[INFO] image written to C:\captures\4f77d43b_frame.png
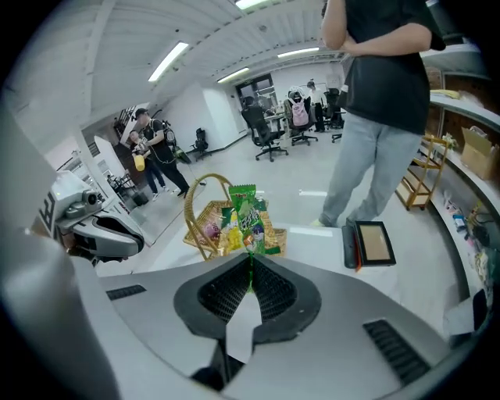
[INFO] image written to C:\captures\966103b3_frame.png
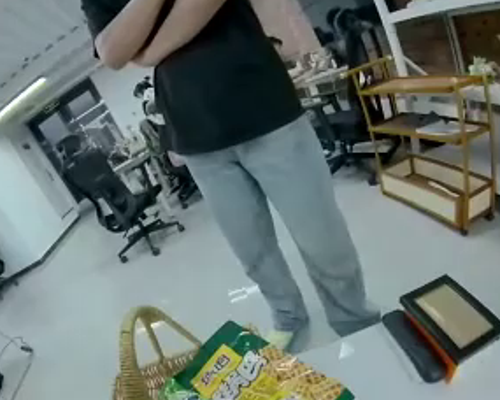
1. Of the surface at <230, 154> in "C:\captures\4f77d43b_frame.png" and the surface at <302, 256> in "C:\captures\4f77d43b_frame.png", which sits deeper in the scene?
the surface at <230, 154> in "C:\captures\4f77d43b_frame.png"
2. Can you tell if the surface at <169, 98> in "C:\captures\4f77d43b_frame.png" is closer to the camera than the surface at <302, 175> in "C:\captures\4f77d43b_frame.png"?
no
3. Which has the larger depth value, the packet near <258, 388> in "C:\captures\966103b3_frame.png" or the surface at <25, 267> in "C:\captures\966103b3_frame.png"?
the surface at <25, 267> in "C:\captures\966103b3_frame.png"
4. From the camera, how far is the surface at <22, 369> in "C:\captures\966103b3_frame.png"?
1.10 metres
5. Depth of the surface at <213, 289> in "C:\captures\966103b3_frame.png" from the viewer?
1.44 metres
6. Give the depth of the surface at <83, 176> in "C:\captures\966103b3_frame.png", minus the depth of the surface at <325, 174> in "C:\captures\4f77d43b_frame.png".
0.43 metres
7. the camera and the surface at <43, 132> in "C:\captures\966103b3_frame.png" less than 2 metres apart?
no
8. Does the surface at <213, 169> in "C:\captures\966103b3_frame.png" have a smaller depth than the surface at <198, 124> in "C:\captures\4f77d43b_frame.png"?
yes
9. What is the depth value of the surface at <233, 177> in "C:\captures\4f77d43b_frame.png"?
2.02 metres
